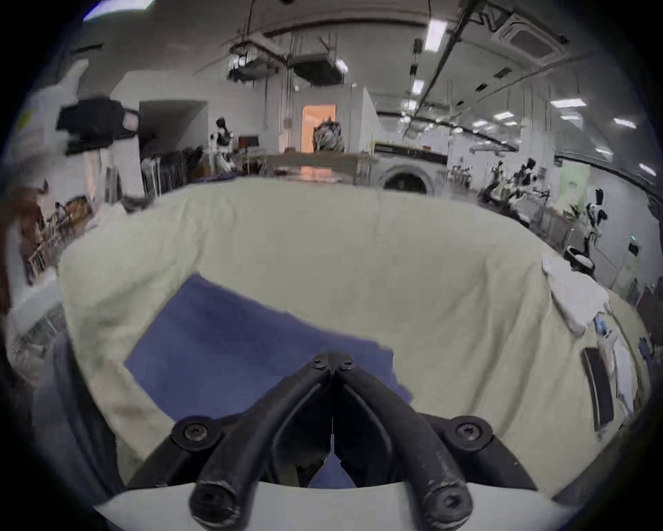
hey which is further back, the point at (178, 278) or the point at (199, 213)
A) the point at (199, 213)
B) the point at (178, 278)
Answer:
A) the point at (199, 213)
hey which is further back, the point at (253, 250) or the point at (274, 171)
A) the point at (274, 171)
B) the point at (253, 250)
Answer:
A) the point at (274, 171)
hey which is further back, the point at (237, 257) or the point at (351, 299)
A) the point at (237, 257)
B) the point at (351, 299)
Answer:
A) the point at (237, 257)
